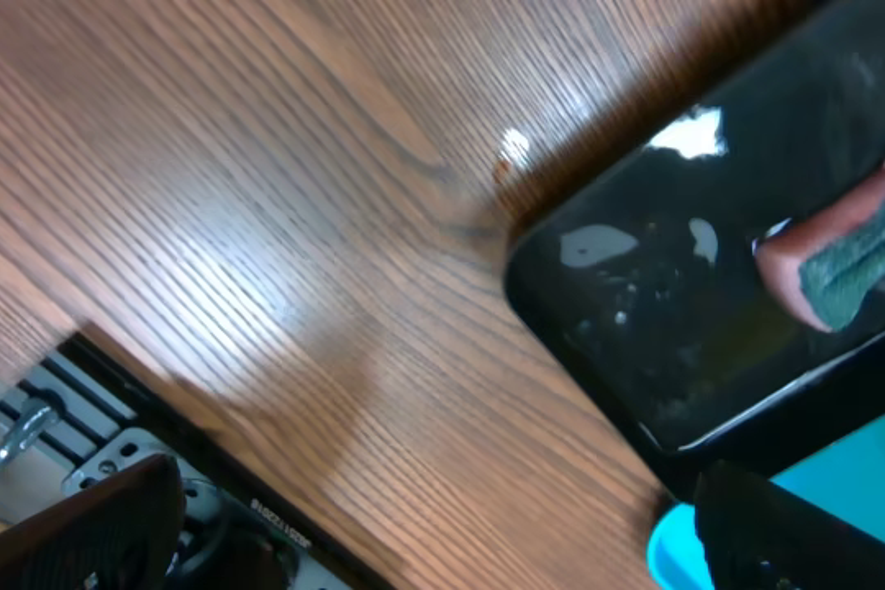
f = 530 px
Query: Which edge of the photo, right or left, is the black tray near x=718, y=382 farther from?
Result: left
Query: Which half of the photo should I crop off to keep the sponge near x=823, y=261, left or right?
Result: left
